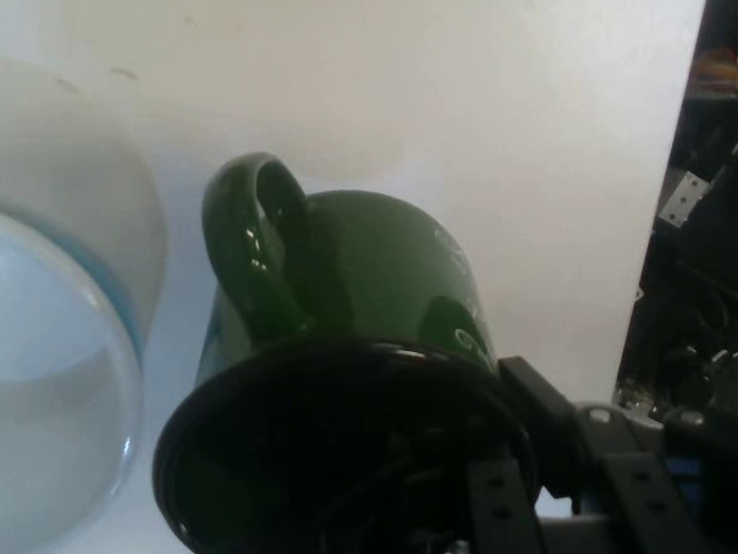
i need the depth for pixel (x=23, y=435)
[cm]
34.6
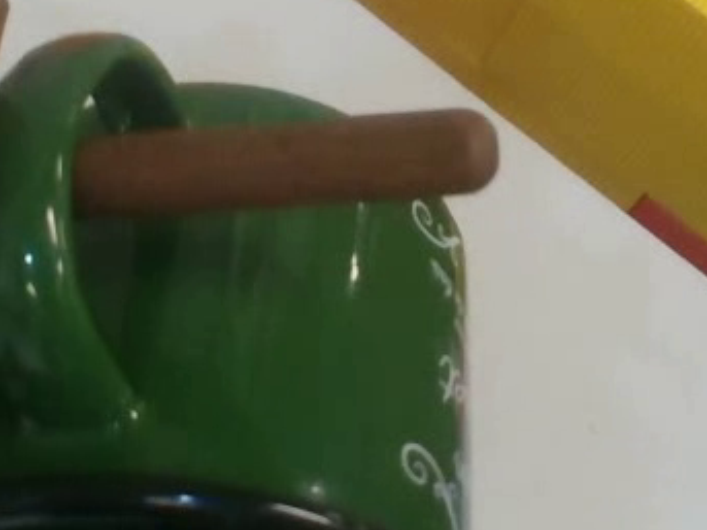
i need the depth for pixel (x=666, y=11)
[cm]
78.6
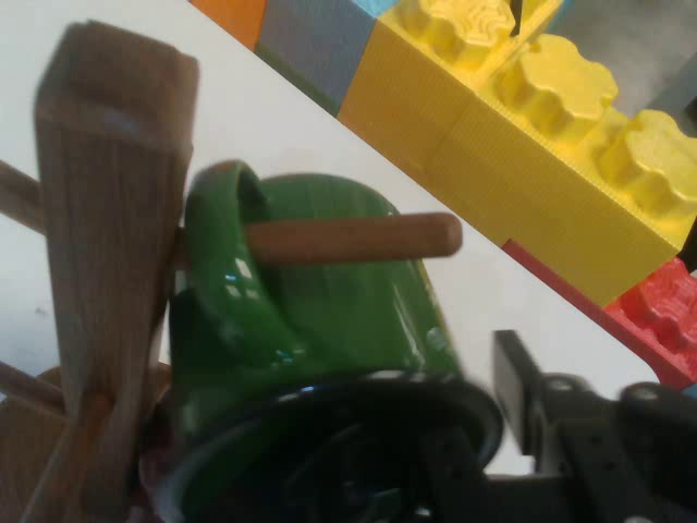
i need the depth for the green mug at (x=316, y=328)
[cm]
13.8
